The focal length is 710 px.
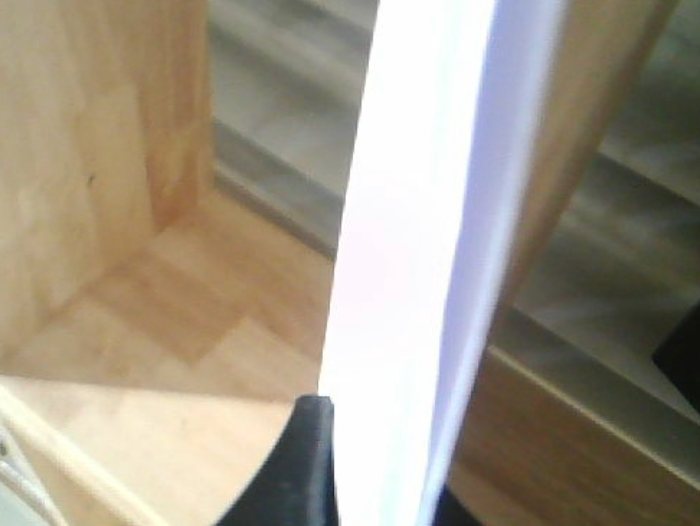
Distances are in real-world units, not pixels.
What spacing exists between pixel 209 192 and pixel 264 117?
107 millimetres

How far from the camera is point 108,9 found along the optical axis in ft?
1.73

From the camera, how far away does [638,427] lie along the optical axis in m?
0.68

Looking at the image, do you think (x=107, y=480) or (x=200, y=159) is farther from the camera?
(x=200, y=159)

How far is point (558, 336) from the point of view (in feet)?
2.36

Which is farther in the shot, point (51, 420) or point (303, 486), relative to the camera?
point (51, 420)

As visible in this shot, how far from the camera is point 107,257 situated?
2.219 feet

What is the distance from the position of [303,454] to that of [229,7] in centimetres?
72.8

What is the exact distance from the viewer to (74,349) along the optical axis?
0.64 metres

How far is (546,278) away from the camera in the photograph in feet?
2.25

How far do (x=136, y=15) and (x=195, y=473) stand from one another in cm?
36.7

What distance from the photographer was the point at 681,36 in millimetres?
506

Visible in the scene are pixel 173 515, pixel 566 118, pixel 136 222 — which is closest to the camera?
pixel 566 118

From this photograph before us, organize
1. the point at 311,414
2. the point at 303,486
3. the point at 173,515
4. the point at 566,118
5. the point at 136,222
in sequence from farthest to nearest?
1. the point at 136,222
2. the point at 173,515
3. the point at 566,118
4. the point at 311,414
5. the point at 303,486

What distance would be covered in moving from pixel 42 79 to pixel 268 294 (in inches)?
11.51

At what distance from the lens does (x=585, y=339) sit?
696mm

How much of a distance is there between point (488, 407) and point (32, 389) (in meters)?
0.40

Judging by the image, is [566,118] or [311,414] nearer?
[311,414]

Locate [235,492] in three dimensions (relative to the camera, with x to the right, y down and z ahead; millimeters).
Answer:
(-92, 186, 578)

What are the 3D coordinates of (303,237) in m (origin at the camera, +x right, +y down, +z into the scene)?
(-0.052, -0.029, 0.801)

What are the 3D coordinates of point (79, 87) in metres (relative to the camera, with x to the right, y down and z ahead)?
(-0.203, -0.132, 0.538)

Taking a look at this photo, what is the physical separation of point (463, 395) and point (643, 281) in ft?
1.92

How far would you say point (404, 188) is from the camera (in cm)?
8.8
